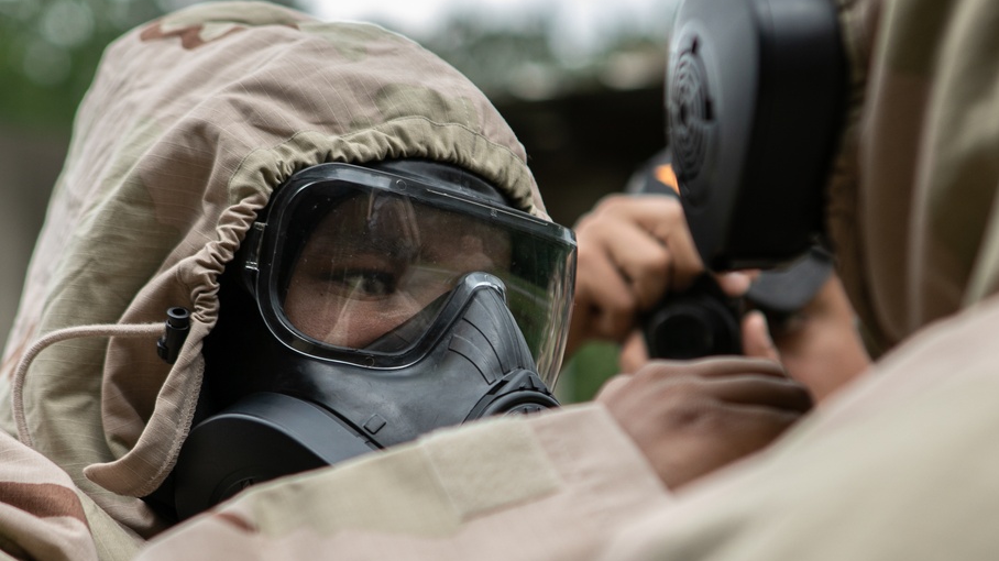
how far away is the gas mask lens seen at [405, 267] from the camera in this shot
Somewhere near 0.847 meters.
